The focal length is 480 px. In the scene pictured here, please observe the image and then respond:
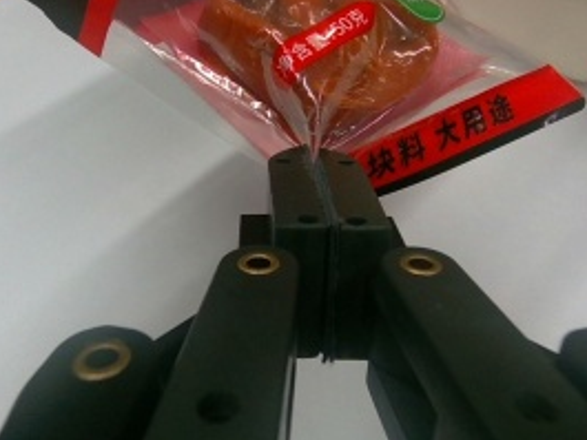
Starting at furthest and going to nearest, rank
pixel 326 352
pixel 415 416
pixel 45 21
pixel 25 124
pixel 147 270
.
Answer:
1. pixel 45 21
2. pixel 25 124
3. pixel 147 270
4. pixel 326 352
5. pixel 415 416

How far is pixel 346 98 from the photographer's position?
0.127 meters

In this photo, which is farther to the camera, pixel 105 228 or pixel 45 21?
pixel 45 21

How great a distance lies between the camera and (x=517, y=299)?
0.191 meters

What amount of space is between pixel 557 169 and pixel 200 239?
0.547 ft

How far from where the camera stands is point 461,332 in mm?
64

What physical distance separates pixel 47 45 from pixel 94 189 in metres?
0.117

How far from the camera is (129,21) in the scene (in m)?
0.128

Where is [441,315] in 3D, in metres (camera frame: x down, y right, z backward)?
(0.013, 0.020, -0.067)

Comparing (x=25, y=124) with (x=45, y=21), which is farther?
(x=45, y=21)

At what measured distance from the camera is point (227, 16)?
128mm

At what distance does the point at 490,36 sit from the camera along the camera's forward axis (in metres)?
0.263

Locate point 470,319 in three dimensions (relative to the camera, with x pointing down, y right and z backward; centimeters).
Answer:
(1.4, 2.4, -6.6)

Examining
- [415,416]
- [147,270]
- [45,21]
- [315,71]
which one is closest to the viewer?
[415,416]

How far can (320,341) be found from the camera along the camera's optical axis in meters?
0.092

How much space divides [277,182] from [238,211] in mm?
115

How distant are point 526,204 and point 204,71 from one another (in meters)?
0.155

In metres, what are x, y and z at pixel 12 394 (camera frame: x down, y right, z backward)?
(0.064, -0.103, -0.172)

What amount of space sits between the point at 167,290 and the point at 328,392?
2.94 inches

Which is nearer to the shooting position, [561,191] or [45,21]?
[561,191]

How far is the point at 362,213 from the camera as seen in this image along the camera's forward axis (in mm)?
89

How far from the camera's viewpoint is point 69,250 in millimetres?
204

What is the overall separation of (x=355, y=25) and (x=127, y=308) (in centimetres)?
13.6
